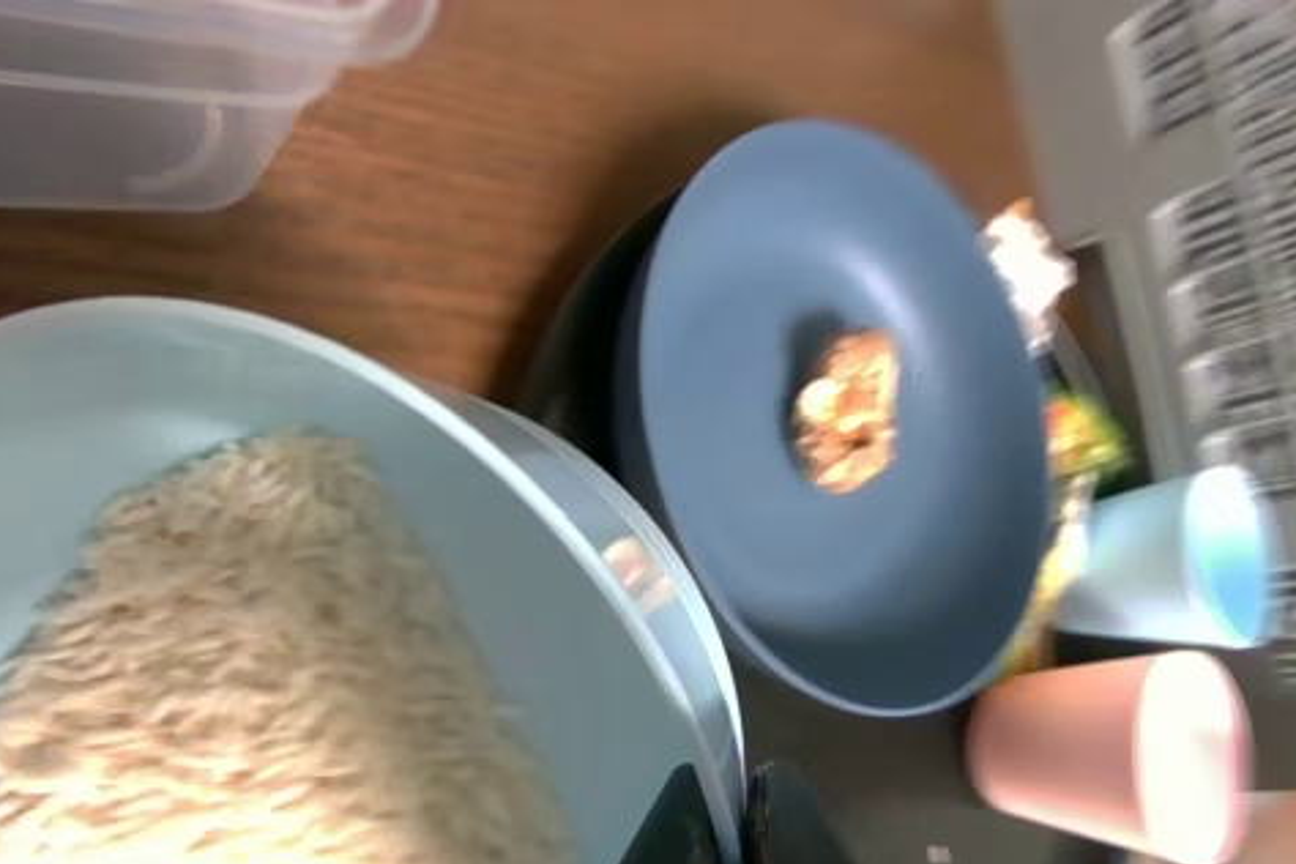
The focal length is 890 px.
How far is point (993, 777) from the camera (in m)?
0.364
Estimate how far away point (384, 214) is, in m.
0.255
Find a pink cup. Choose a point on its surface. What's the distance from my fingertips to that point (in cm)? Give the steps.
Where the fingertips would meet: pixel (728, 807), depth ≈ 9.5 cm
Pink cup: pixel (1108, 742), depth ≈ 31.7 cm
Forward = object depth − fingertip depth = 31.7 − 9.5 = 22.2 cm
Right of the fingertips ≈ 13.4 cm
Down from the fingertips ≈ 5.6 cm
Straight-line distance = √(forward² + right² + down²) = √(22.2² + 13.4² + 5.6²) = 26.5 cm
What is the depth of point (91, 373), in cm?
9.7
